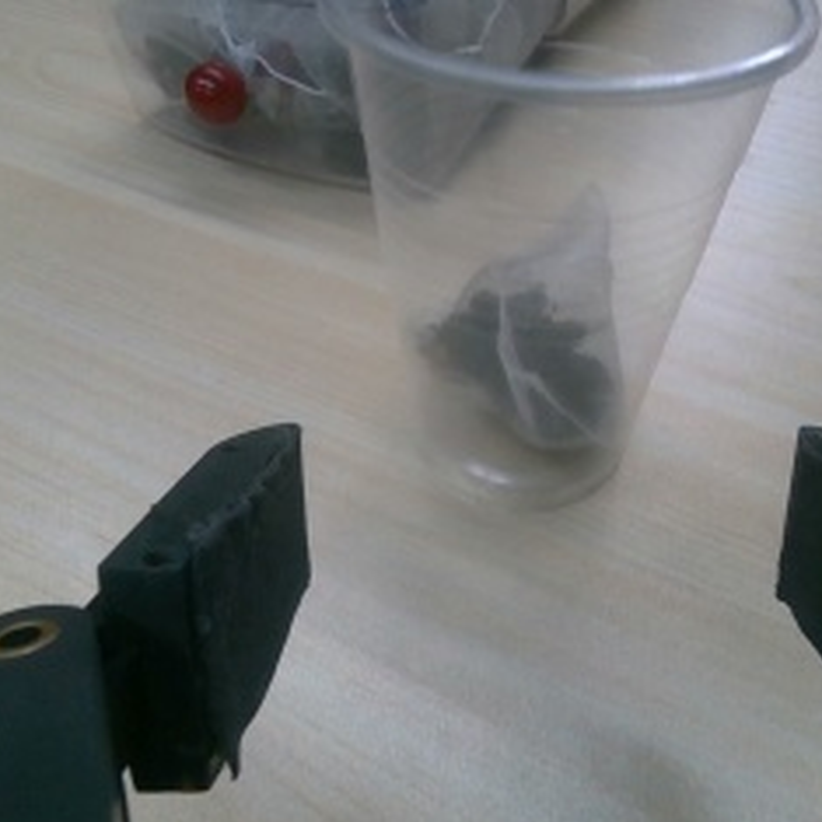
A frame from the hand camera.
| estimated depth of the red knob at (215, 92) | 0.21 metres |
